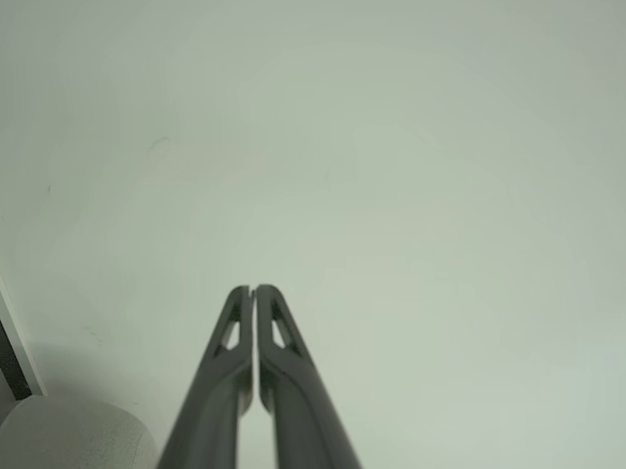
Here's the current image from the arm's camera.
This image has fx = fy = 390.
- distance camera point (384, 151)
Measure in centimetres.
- Close to 57.8 centimetres.
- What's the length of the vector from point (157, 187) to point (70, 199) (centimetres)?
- About 13.5 centimetres apart.
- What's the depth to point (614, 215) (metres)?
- Maybe 0.672 metres.
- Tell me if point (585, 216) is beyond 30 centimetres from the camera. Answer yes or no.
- Yes
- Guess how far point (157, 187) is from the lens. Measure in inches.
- Somewhere near 21.6 inches.
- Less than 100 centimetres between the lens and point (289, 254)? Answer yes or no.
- Yes
